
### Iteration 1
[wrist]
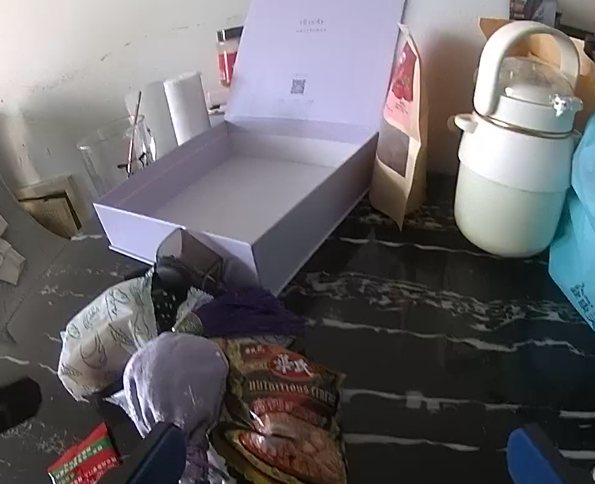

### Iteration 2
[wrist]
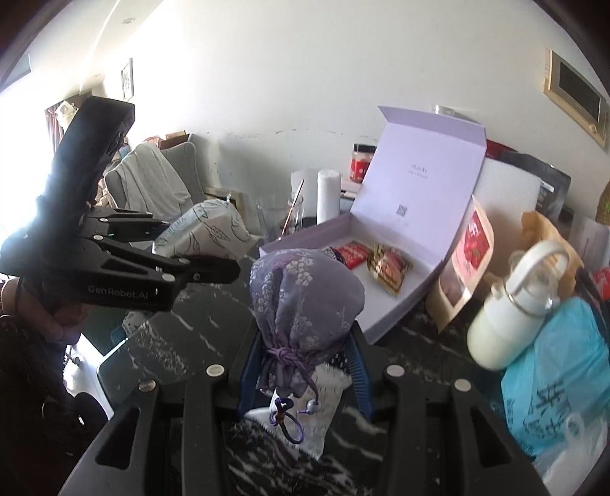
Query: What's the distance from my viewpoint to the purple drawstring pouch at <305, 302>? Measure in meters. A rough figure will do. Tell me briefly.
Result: That's 0.10 m.
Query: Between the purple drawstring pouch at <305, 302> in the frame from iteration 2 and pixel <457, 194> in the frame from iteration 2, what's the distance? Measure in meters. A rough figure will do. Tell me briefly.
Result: About 0.37 m.
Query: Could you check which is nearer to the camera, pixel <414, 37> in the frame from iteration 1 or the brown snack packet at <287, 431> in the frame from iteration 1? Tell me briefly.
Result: I'd say the brown snack packet at <287, 431> in the frame from iteration 1.
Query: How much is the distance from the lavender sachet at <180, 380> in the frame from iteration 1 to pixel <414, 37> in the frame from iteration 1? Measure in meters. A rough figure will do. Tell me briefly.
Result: 0.39 m
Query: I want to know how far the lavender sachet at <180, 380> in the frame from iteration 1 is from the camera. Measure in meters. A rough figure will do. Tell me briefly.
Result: It's 0.17 m away.
